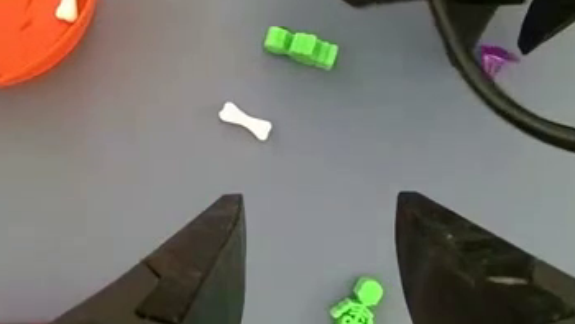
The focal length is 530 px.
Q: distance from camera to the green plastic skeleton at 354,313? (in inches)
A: 9.9 inches.
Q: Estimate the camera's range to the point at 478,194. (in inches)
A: 10.9 inches.
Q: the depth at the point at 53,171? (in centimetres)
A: 23.8 centimetres.
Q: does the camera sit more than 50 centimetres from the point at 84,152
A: No.
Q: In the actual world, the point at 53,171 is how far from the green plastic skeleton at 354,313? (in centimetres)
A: 15.1 centimetres.
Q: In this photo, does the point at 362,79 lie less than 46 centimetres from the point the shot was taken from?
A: Yes.
